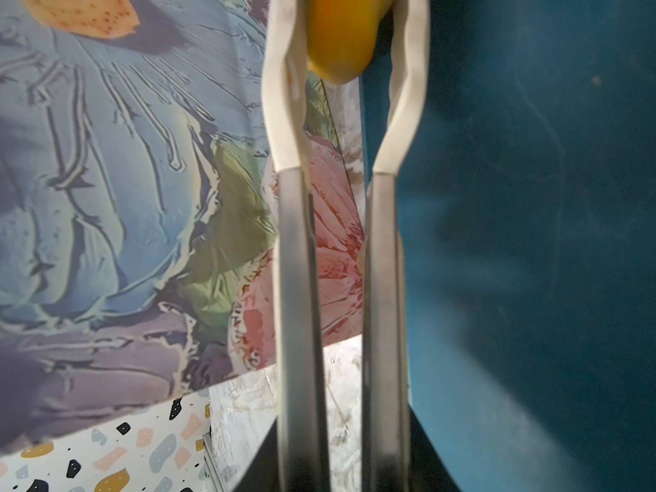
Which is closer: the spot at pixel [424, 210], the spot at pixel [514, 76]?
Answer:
the spot at pixel [514, 76]
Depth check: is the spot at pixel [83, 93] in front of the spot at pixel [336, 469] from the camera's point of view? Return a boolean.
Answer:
true
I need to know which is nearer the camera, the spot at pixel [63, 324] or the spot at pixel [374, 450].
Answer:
the spot at pixel [374, 450]
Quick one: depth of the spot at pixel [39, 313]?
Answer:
8.2 cm
